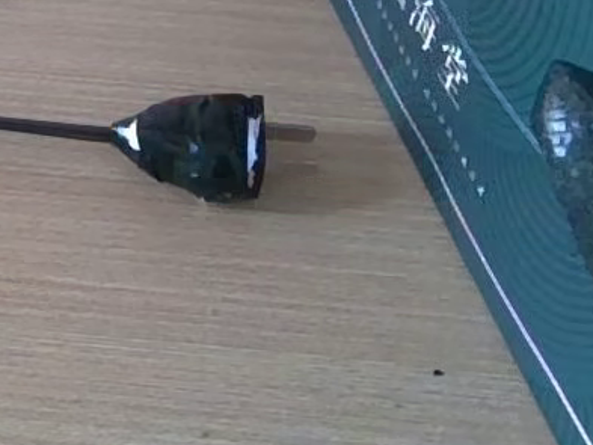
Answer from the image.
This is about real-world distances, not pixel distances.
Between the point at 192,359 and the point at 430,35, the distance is 11.4 centimeters.
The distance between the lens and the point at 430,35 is 28.6 centimeters.
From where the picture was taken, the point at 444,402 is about 26.3 centimeters away.
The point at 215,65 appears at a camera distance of 32.5 centimeters.
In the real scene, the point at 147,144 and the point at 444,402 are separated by 10.5 centimeters, point to point.
